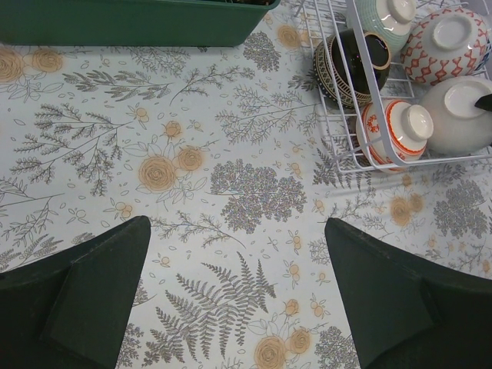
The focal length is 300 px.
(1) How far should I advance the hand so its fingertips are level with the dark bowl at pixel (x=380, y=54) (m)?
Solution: Roughly 0.30 metres
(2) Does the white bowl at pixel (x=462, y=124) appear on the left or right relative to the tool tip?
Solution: Right
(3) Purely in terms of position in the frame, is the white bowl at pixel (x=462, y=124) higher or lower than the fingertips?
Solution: Higher
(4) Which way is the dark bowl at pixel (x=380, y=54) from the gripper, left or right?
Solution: Right
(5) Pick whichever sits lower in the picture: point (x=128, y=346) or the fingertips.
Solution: Point (x=128, y=346)
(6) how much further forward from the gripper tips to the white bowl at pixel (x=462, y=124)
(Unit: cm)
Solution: Roughly 25 centimetres
